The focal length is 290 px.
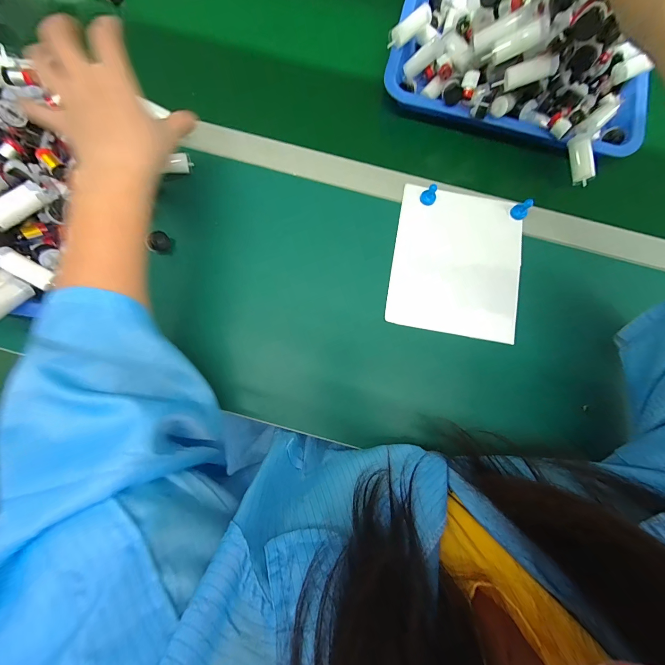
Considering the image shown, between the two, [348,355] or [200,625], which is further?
[348,355]

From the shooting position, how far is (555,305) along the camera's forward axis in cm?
36.5

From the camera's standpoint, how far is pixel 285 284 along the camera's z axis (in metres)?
0.380

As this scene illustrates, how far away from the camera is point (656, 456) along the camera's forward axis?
8.38 inches

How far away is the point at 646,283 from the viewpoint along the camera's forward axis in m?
0.342

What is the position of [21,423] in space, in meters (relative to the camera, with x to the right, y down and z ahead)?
(-0.192, 0.056, 0.181)

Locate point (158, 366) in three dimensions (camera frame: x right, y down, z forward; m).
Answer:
(-0.135, 0.027, 0.229)

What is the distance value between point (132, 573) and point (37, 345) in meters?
0.146

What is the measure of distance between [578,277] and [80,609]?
1.689 feet

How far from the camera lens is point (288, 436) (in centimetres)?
31.2

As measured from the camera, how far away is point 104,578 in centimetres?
13.9

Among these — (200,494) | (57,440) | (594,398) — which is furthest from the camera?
(594,398)

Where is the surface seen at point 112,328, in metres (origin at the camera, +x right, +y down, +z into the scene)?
(-0.152, -0.002, 0.202)

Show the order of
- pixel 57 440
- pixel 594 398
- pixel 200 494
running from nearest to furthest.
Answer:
pixel 57 440 < pixel 200 494 < pixel 594 398

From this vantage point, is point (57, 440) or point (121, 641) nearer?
point (121, 641)

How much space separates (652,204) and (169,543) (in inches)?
24.35

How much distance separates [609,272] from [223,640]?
19.29 inches

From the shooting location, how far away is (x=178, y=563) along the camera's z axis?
15.3 centimetres

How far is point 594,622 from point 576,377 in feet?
0.847

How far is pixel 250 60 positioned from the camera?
1.501 feet

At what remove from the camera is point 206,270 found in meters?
0.347

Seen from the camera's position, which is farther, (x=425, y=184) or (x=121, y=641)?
(x=425, y=184)

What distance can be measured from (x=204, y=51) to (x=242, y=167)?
0.243m
